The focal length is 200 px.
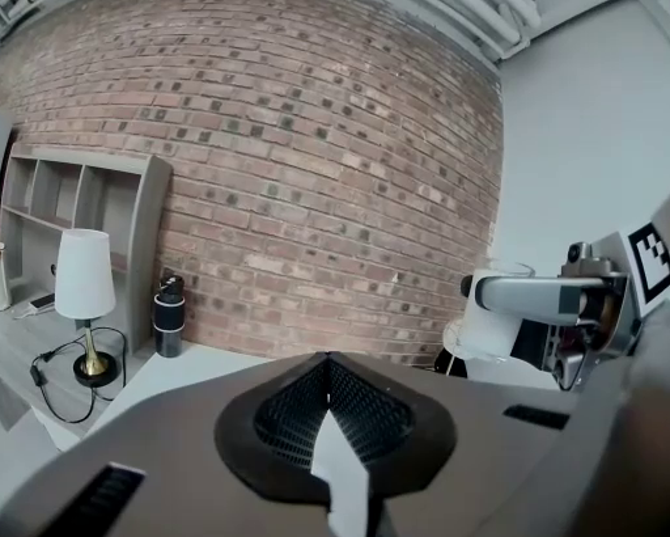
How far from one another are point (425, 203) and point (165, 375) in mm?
1047

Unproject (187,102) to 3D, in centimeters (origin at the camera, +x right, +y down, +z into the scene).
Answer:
(-49.0, -55.3, 43.8)

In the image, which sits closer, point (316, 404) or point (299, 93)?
point (316, 404)

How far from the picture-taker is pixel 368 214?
2.194 feet

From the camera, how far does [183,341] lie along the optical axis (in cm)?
57.7

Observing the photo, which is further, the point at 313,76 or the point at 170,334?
the point at 313,76

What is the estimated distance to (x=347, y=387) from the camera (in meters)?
0.085

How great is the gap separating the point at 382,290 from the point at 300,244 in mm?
351

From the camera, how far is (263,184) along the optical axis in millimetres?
565

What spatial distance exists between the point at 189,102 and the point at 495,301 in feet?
2.916

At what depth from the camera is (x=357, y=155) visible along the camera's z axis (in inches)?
24.42

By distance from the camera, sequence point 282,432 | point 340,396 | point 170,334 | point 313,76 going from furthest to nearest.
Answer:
point 313,76 → point 170,334 → point 340,396 → point 282,432

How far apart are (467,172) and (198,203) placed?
1.085m

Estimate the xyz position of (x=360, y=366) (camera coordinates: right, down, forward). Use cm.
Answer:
(1.2, 4.7, 8.9)

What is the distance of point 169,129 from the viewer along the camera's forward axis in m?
0.443

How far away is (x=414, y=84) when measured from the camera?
617 mm

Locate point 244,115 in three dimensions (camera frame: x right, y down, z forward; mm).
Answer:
(-291, -493, 503)

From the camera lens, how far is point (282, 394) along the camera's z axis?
66 millimetres

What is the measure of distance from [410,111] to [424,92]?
0.157 meters

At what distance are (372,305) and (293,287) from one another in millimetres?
303

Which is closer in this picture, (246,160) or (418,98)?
(246,160)

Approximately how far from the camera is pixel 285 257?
627 millimetres

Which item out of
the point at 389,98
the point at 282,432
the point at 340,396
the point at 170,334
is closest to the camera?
the point at 282,432
